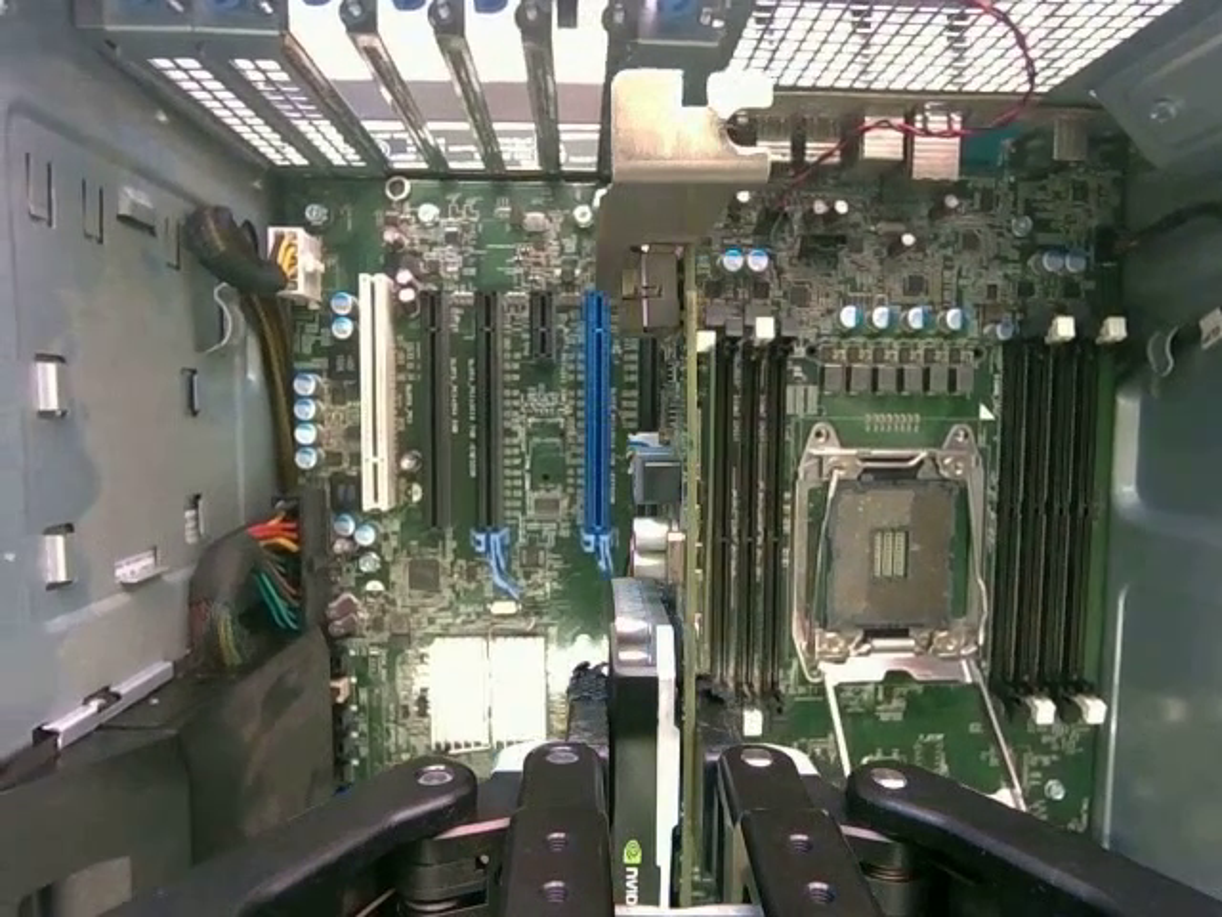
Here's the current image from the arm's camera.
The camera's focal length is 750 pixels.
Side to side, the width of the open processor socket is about 3.0 inches.
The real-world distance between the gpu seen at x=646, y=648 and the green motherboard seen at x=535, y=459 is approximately 6.5 inches.
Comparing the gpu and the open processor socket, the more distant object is the open processor socket.
